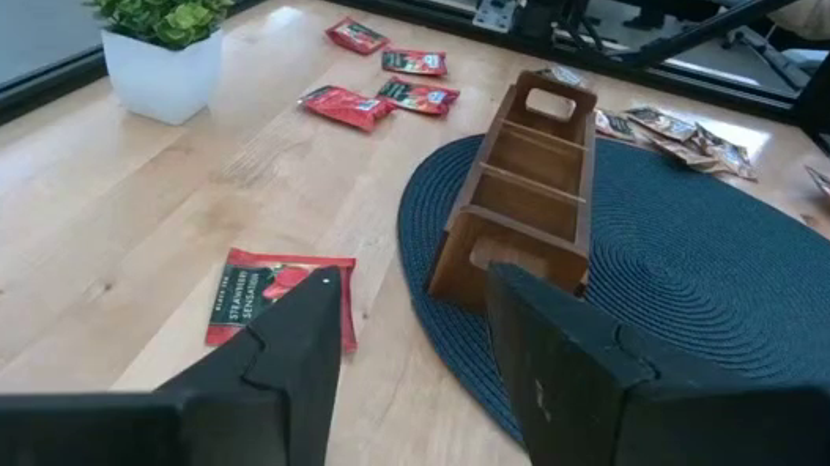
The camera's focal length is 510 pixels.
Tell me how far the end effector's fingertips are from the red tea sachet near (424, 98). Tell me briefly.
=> approx 425 millimeters
